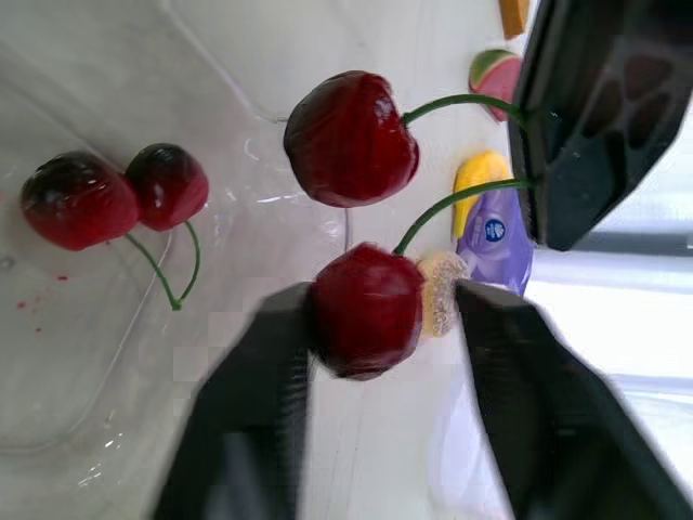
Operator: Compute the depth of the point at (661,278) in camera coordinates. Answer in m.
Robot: Around 0.678 meters.
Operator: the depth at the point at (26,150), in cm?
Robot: Roughly 13.2 centimeters from the viewpoint.
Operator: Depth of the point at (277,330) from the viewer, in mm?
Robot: Somewhere near 77 millimeters.
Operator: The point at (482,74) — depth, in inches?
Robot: About 18.4 inches from the camera.
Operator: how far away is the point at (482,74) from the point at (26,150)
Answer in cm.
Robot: My estimate is 45.0 centimeters.
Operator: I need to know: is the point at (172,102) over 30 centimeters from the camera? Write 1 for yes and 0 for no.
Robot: 0
